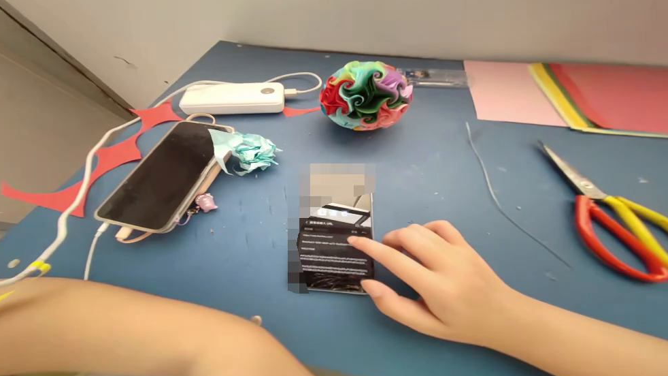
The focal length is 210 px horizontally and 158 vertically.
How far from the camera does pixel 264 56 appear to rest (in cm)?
40.1

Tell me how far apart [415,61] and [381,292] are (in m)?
0.497

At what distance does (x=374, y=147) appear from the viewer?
0.965 feet

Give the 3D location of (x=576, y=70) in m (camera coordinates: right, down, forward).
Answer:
(0.426, -0.277, 0.410)

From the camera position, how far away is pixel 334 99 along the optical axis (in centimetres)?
23.5

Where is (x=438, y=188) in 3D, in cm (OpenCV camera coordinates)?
(12.0, 0.0, 26.5)

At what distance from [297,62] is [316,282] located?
48.6cm

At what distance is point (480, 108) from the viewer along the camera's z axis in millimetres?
343

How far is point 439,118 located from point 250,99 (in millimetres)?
282

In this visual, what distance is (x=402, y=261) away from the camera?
167 millimetres

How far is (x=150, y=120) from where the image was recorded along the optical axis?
0.945 ft

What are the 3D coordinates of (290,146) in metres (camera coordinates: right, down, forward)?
(-0.059, -0.075, 0.283)

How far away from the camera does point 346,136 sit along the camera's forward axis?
0.301 m

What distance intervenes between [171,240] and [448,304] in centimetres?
24.6

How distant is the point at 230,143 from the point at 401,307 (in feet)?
0.798

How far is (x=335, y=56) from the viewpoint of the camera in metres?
0.421

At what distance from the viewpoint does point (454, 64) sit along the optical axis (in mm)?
411

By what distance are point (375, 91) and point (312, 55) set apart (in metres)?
0.313
